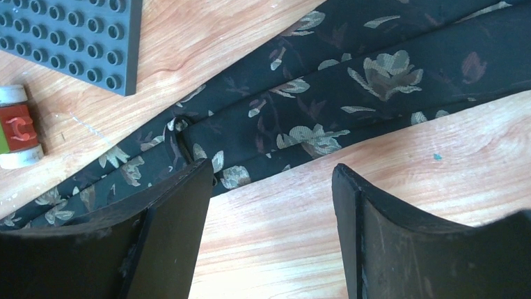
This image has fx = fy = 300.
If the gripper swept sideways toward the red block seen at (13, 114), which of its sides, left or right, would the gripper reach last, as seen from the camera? left
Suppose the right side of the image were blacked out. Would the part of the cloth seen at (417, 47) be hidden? yes
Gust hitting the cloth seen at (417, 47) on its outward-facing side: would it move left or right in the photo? left
